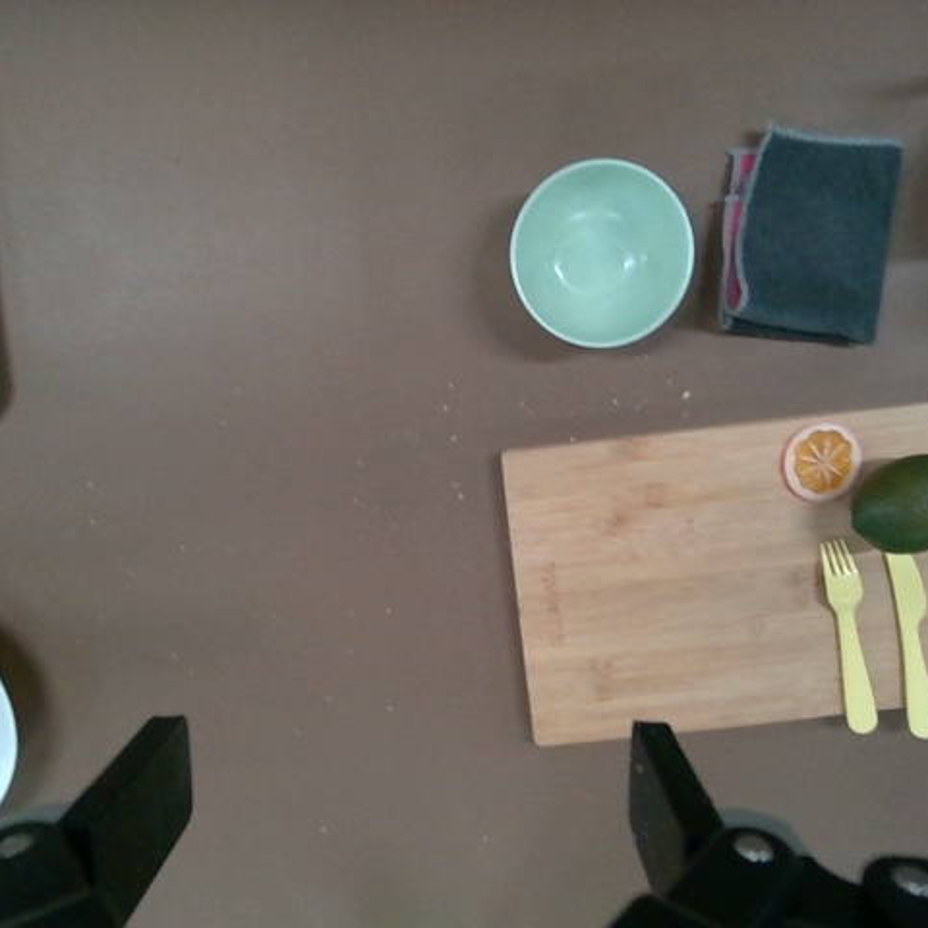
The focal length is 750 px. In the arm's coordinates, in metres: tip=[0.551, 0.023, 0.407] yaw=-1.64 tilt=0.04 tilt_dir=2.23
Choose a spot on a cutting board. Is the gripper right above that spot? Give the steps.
Cutting board: at (669, 580)
Going straight down, the gripper lands at: (465, 467)
Offset right in the image ~ 0.153 m
Offset up in the image ~ -0.086 m
Image right, in the arm's axes = (cos(yaw), sin(yaw)) = (cos(-1.64), sin(-1.64)) = (-0.069, -0.998)
Image up, in the arm's axes = (-sin(yaw), cos(yaw)) = (0.998, -0.069)
Move = offset right * image right + offset up * image up = 0.153 * (-0.069, -0.998) + (-0.086) * (0.998, -0.069) = (-0.096, -0.147) m
Goal = tip + move = (0.551, 0.023) + (-0.096, -0.147) = (0.455, -0.124) m
Length of the move = sqrt((-0.096)**2 + (-0.147)**2) = 0.176 m
Lined up (within 0.02 m)? 0.176 >= 0.02, so no
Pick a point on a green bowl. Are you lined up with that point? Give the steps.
Green bowl: at (602, 246)
Going straight down, the gripper lands at: (465, 467)
Offset right in the image ~ 0.098 m
Offset up in the image ~ 0.159 m
Image right, in the arm's axes = (cos(yaw), sin(yaw)) = (cos(-1.64), sin(-1.64)) = (-0.069, -0.998)
Image up, in the arm's axes = (-sin(yaw), cos(yaw)) = (0.998, -0.069)
Move = offset right * image right + offset up * image up = 0.098 * (-0.069, -0.998) + 0.159 * (0.998, -0.069) = (0.152, -0.109) m
Goal = tip + move = (0.551, 0.023) + (0.152, -0.109) = (0.703, -0.086) m
Length of the move = sqrt(0.152**2 + (-0.109)**2) = 0.187 m
Lined up (within 0.02 m)? 0.187 >= 0.02, so no
